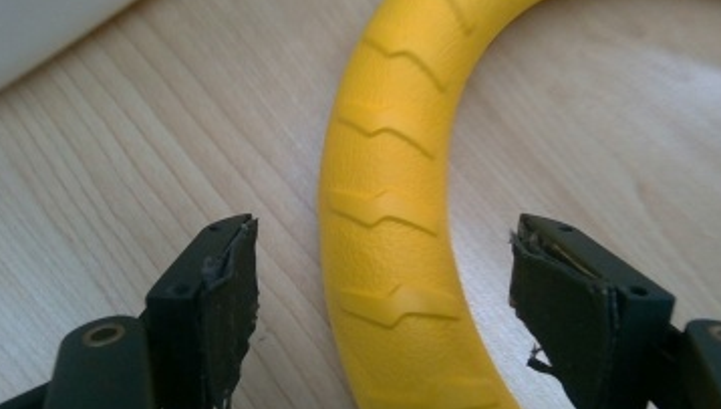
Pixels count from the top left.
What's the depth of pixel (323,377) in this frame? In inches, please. Approximately 5.8 in.
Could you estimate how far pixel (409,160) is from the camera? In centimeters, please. Approximately 12.5 cm.
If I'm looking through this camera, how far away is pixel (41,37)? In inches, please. Approximately 6.4 in.
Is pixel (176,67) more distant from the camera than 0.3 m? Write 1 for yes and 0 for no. 0
